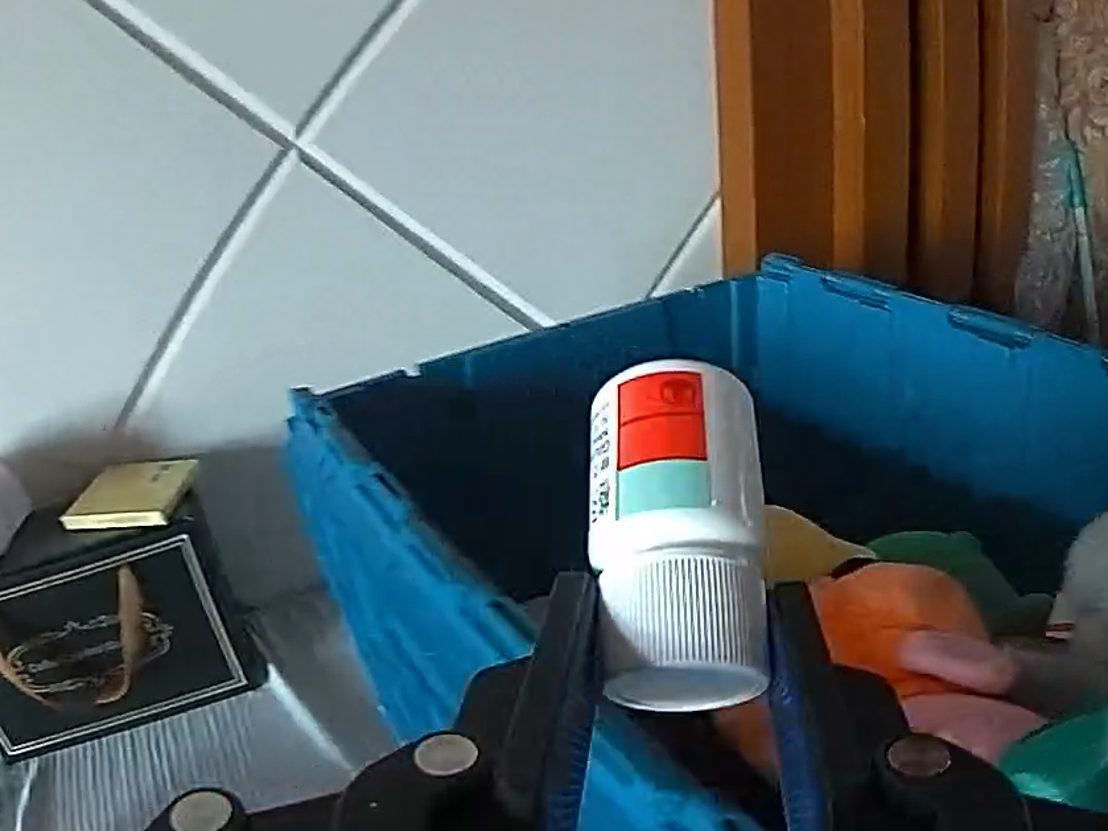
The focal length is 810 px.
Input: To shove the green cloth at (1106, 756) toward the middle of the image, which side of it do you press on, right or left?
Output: right
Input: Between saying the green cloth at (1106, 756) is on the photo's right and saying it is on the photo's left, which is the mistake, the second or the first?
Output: the second
